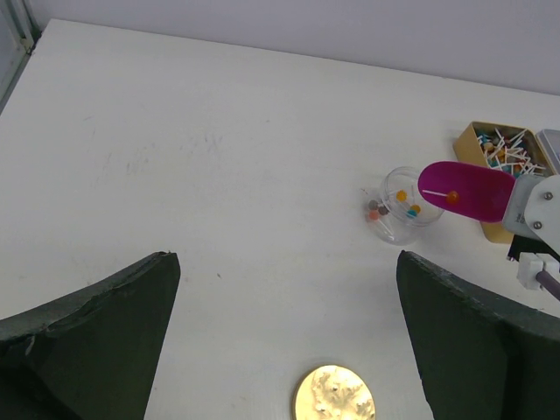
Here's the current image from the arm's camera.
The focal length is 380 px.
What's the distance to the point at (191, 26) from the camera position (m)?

It's 0.641 m away.

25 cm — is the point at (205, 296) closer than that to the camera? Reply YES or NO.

NO.

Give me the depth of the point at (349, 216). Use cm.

Somewhere near 50.4 cm.

